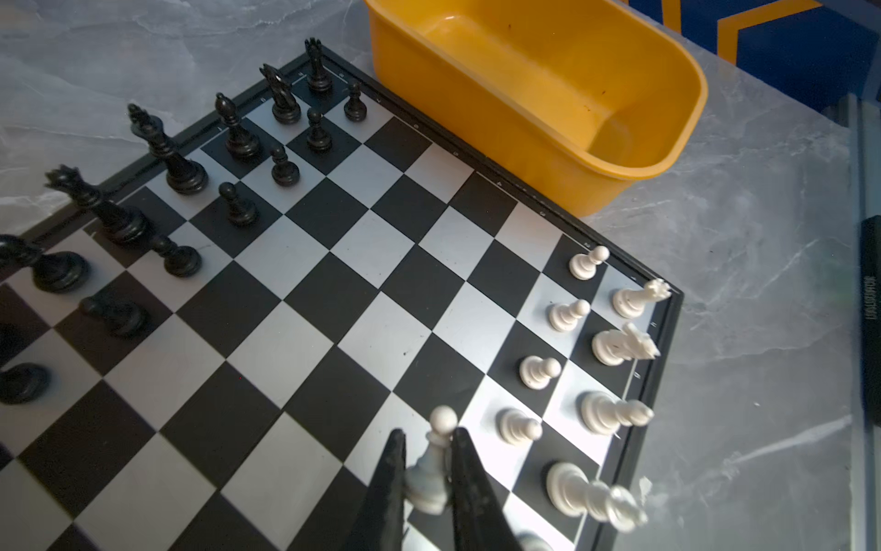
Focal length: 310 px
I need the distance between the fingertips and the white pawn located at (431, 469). 0.7 cm
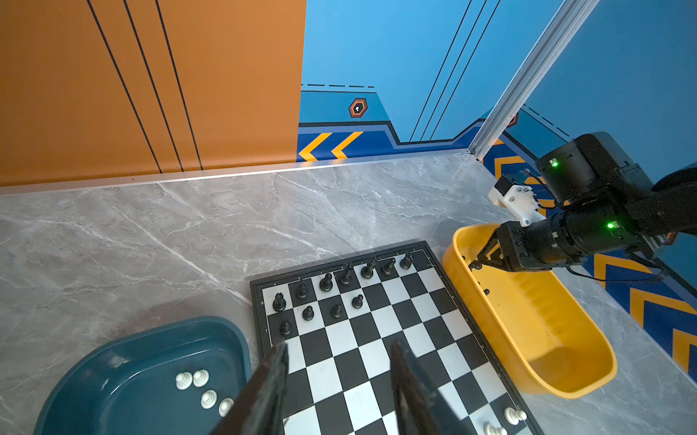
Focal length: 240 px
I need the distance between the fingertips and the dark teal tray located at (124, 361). 29.6 cm
